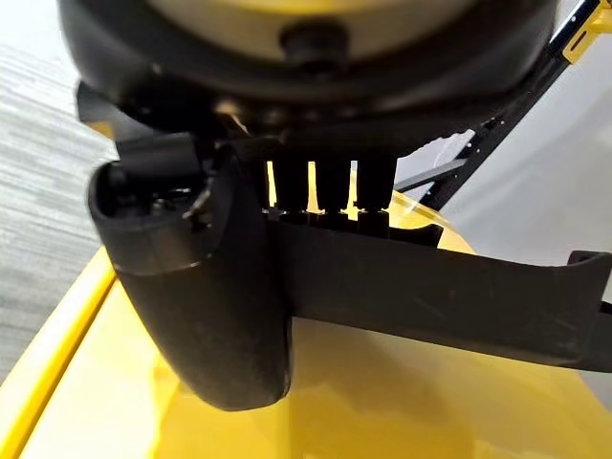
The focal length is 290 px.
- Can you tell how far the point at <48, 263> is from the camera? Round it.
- About 72cm.
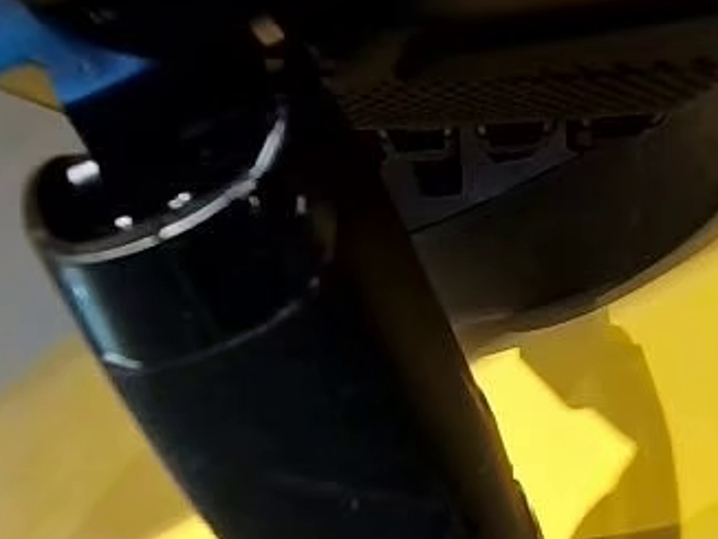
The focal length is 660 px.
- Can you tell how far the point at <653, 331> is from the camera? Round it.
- About 15cm.
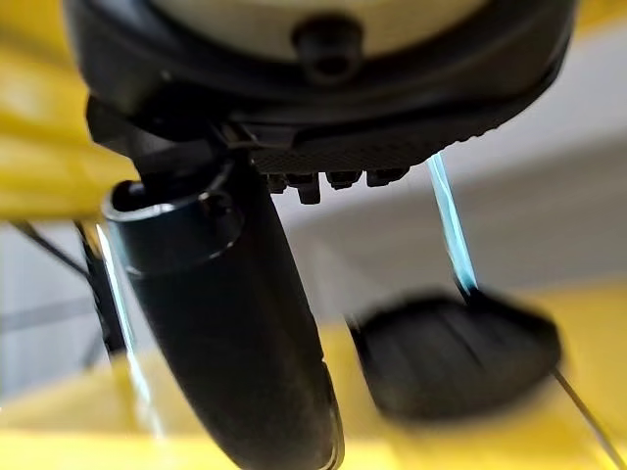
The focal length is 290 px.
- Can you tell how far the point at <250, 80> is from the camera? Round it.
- About 5cm.
